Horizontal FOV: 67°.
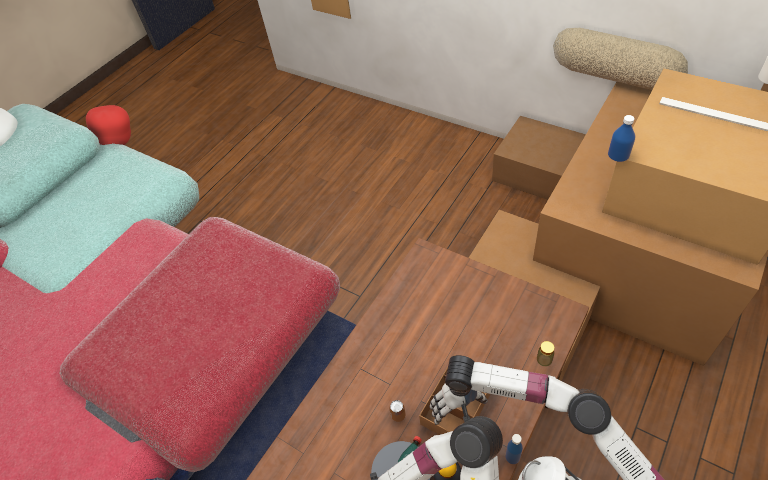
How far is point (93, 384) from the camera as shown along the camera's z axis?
1926 millimetres

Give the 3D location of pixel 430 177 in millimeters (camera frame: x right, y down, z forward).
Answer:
(286, -385, 3545)

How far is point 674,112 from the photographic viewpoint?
2.320 m

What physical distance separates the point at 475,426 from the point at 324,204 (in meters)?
2.370

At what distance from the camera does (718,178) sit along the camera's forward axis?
81.83 inches

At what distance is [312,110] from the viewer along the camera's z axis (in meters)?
4.078

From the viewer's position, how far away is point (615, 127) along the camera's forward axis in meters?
2.762

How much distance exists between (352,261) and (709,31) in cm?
203.8

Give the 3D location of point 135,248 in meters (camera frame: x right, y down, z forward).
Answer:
(-1.021, 0.035, 2.364)

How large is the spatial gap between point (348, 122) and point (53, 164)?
6.278ft

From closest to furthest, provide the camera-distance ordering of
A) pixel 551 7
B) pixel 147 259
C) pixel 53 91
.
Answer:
pixel 147 259, pixel 551 7, pixel 53 91

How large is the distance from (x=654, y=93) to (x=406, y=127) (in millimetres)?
1762

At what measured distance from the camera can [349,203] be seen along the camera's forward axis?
11.402ft

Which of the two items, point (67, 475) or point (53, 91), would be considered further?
point (53, 91)

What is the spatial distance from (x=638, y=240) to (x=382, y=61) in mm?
2139

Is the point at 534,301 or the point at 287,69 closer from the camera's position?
the point at 534,301

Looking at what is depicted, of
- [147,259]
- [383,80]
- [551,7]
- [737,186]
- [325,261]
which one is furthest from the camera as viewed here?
[383,80]

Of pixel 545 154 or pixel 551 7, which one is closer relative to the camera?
pixel 551 7

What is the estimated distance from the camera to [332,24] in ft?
12.432

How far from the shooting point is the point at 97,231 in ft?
7.937

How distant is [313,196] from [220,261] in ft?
4.603

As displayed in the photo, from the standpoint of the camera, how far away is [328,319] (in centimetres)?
229.2

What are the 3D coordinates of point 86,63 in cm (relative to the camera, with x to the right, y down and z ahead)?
(-230.1, -136.5, 445.3)
